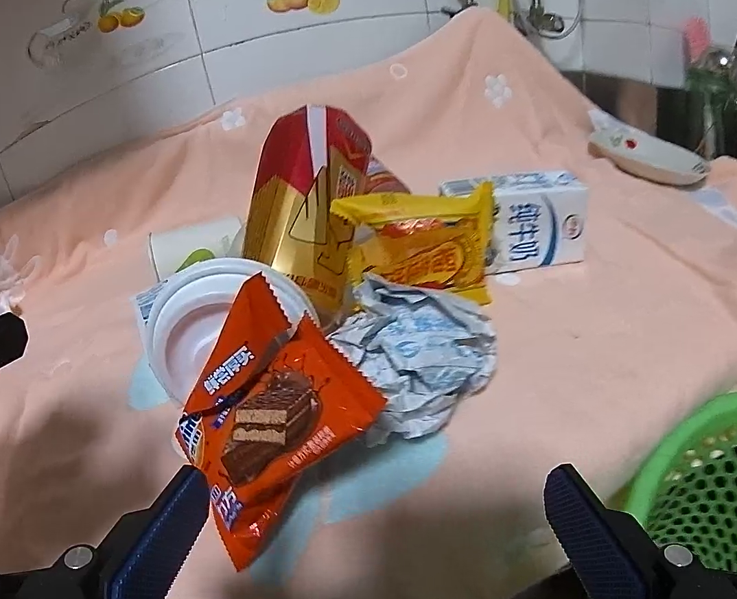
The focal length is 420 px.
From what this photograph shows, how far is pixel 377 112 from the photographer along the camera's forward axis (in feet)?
1.768

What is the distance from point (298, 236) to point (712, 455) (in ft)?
1.031

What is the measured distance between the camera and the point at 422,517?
0.165 metres

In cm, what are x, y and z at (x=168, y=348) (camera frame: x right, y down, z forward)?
(-9.9, 2.2, 19.1)

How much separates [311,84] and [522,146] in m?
0.290

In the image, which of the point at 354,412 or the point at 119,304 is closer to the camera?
the point at 354,412

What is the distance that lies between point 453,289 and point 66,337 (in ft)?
1.223

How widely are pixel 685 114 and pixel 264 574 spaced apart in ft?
2.607

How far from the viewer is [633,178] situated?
43.0 centimetres

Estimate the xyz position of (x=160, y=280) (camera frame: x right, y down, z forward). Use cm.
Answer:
(-17.0, -1.9, 31.6)

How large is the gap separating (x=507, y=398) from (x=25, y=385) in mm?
406

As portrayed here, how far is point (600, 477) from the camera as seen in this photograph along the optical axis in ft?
0.573

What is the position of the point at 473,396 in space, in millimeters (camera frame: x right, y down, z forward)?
(56, 51, 215)

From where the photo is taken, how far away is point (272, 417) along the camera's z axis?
0.519ft

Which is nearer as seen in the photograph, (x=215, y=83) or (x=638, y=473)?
(x=638, y=473)

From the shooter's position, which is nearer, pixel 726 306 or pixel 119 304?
pixel 726 306

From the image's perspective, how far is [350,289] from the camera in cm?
23.5

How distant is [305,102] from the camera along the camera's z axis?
516 mm

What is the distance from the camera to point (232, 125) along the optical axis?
0.497 metres

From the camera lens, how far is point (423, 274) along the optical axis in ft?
0.832

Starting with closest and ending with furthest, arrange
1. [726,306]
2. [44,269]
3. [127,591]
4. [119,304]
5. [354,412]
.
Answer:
[127,591] → [354,412] → [726,306] → [119,304] → [44,269]

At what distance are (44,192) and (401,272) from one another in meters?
0.521

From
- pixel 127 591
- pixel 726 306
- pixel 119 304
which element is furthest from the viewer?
pixel 119 304
